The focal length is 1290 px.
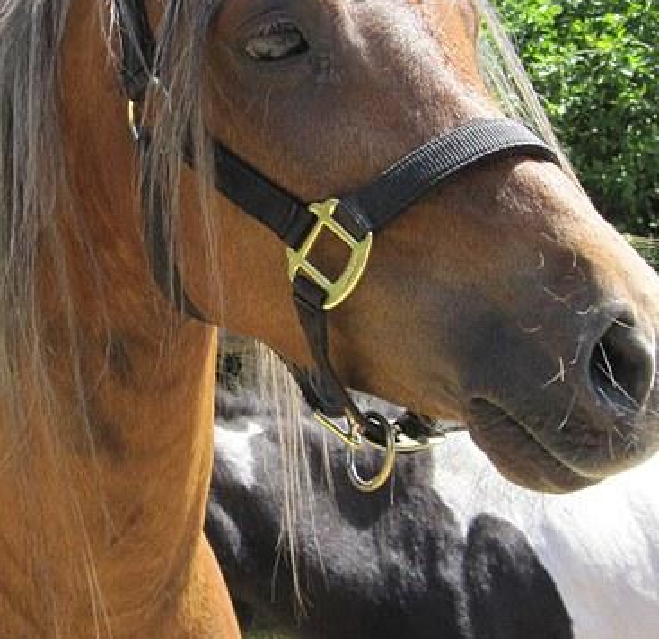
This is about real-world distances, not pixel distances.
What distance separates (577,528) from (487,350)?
1.79 meters

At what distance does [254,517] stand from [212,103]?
65.5 inches

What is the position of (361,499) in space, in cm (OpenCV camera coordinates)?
(7, 40, 290)

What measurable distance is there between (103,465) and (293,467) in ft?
1.75

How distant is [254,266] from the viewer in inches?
54.7

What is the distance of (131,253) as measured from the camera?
1.53 m

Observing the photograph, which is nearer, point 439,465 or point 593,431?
point 593,431

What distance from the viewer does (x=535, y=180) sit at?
1251 mm

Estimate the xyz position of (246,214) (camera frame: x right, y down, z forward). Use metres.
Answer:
(-0.09, -0.11, 1.37)

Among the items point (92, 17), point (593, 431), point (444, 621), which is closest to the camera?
point (593, 431)

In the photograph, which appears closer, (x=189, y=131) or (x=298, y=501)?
(x=189, y=131)

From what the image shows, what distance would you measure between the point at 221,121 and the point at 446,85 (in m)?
0.25

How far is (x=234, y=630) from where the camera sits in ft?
6.37

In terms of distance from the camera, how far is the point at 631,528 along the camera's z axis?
2988 mm

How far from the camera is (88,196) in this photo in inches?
60.3

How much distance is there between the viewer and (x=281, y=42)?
132cm

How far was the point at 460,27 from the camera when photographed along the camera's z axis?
139 cm

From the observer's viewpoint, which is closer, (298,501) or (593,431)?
(593,431)

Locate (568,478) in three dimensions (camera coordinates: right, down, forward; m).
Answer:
(0.23, 0.15, 1.25)

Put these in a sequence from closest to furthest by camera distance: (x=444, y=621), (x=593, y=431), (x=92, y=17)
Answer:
(x=593, y=431) → (x=92, y=17) → (x=444, y=621)

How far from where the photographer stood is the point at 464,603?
2.78m

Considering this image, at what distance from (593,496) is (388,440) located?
66.2 inches

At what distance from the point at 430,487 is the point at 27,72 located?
5.57ft
